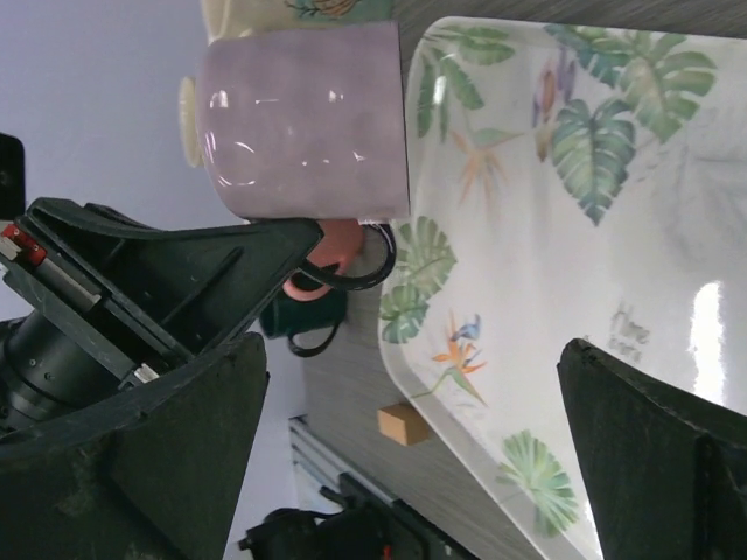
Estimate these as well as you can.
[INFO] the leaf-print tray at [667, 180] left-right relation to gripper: Right.
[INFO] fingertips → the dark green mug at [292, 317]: 17 inches.
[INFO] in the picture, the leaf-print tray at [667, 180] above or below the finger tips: Above.
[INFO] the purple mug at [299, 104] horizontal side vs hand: Left.
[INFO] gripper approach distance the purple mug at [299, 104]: 4 inches.
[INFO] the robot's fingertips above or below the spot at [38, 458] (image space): Above.
